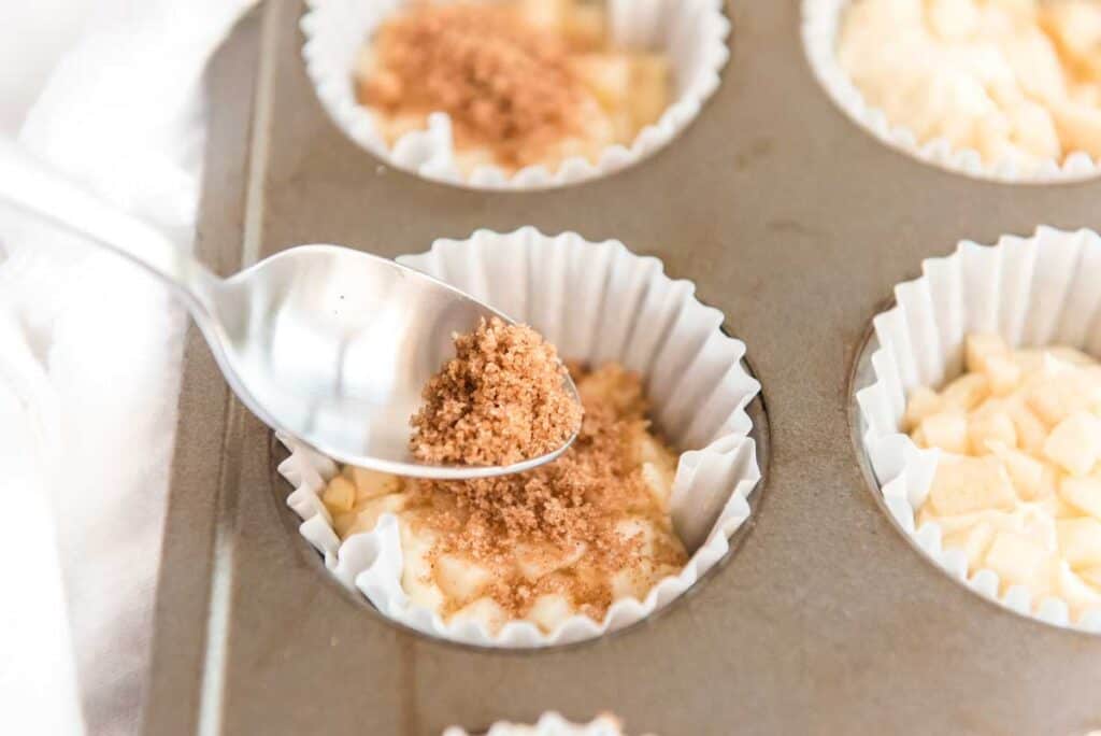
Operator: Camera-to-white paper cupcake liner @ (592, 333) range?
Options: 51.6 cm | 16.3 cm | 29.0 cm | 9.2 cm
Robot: 29.0 cm
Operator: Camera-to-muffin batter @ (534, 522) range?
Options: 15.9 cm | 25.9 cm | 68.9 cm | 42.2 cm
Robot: 25.9 cm
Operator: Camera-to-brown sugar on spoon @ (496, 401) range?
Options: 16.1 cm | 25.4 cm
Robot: 25.4 cm
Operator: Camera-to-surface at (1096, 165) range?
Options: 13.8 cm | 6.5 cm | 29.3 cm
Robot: 29.3 cm
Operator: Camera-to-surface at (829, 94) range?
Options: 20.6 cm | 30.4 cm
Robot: 30.4 cm
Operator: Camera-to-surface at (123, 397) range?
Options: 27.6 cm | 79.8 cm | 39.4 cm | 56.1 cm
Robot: 27.6 cm
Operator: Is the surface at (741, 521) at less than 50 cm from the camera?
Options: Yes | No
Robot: Yes
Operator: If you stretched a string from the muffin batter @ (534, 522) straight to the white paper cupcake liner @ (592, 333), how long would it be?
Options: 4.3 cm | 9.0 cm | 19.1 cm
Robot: 4.3 cm
